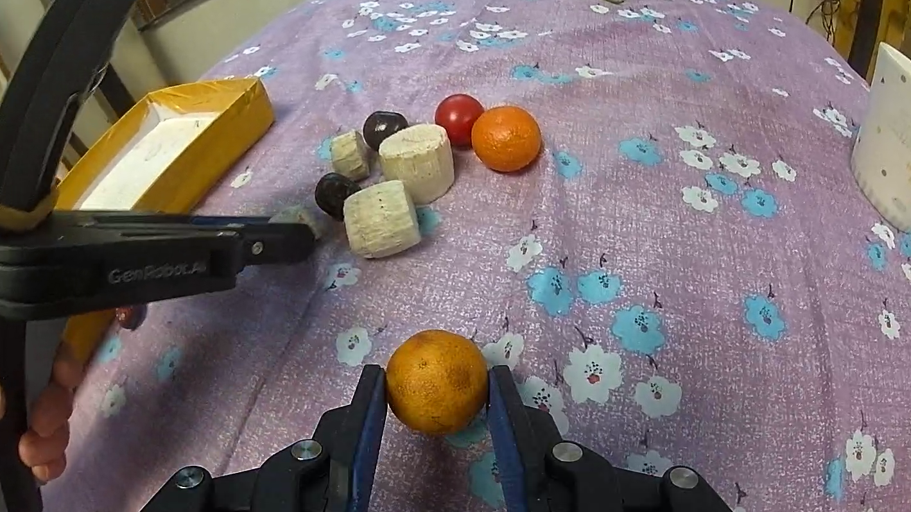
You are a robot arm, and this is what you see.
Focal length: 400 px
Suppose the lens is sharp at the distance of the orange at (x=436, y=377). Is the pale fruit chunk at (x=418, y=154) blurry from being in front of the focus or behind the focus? behind the focus
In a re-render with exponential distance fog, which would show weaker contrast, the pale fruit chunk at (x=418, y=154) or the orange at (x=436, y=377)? the pale fruit chunk
